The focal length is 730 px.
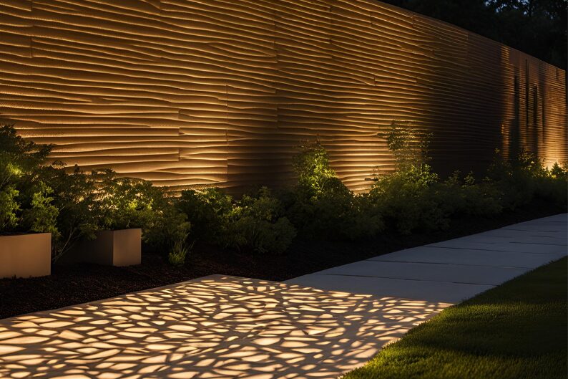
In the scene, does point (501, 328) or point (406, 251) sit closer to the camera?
point (501, 328)

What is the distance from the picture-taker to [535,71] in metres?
22.6

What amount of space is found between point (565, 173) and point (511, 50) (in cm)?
379

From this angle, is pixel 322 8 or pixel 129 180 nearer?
pixel 129 180

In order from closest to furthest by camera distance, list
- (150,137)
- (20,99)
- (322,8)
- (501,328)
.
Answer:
1. (501,328)
2. (20,99)
3. (150,137)
4. (322,8)

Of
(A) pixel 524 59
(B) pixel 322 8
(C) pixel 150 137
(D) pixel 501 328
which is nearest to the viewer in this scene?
(D) pixel 501 328

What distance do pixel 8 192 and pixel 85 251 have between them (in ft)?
3.94

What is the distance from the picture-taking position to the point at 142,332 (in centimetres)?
497

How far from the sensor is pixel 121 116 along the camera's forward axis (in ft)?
26.3

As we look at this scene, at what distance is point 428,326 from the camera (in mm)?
5121

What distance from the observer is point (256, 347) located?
183 inches

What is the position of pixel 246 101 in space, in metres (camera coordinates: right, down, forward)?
(-0.51, -1.19, 9.88)

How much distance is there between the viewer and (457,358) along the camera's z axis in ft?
13.9

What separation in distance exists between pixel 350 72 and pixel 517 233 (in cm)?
383

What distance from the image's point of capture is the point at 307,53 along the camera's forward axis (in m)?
11.3

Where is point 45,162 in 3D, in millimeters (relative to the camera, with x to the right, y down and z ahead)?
(-2174, -248, 6676)

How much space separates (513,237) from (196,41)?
5.70 meters

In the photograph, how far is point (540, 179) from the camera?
59.9ft

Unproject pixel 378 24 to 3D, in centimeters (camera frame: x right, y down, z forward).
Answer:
(174, -303, 1344)

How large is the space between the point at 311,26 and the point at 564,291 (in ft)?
21.2

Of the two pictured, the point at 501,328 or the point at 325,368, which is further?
the point at 501,328

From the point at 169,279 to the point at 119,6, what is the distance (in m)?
3.13

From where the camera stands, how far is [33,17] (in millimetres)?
7082
